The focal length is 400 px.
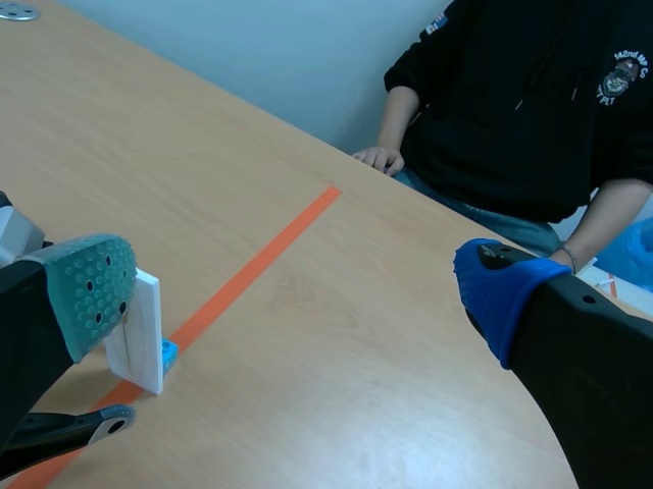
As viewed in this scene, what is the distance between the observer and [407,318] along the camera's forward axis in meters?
0.450

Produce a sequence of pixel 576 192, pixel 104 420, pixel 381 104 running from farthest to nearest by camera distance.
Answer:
pixel 381 104 > pixel 576 192 > pixel 104 420

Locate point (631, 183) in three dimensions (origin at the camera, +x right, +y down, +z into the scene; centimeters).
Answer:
(54.7, -10.8, 72.4)

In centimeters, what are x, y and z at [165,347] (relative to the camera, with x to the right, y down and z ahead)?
(-14.3, 9.1, 34.0)

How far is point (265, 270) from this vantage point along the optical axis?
0.445 metres

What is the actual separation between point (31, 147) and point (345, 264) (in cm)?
41.4

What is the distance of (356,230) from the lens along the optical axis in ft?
1.739

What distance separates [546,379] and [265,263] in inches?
15.34

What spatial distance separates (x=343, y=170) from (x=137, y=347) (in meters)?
0.410

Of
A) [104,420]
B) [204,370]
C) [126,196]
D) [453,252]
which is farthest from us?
[453,252]

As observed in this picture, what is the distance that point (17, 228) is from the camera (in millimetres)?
211

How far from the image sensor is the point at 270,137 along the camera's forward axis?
629 mm

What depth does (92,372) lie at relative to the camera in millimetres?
325

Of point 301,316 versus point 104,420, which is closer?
point 104,420

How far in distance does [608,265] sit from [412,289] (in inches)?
64.32

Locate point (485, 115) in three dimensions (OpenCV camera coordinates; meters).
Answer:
(0.291, -0.243, 0.760)

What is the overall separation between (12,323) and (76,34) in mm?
841

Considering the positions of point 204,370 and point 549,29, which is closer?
point 204,370

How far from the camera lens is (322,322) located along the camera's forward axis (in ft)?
1.371

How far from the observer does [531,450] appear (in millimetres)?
378

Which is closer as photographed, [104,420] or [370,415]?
[104,420]

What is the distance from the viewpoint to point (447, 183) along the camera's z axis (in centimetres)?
83.7

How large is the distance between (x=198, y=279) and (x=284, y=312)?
9.5cm
